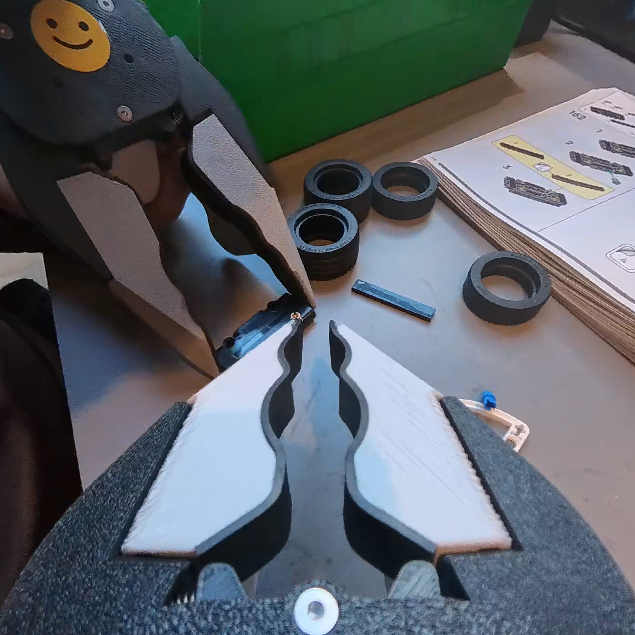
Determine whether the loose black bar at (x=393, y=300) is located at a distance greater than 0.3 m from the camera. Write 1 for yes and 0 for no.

0

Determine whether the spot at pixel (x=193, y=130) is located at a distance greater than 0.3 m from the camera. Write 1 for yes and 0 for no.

0

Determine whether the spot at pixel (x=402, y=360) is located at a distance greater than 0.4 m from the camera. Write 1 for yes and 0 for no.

0

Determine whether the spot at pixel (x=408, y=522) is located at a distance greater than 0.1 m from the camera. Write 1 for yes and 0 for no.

0

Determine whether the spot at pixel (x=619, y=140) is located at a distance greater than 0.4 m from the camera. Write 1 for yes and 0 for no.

0

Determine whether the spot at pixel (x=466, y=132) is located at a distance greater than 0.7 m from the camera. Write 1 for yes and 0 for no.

0

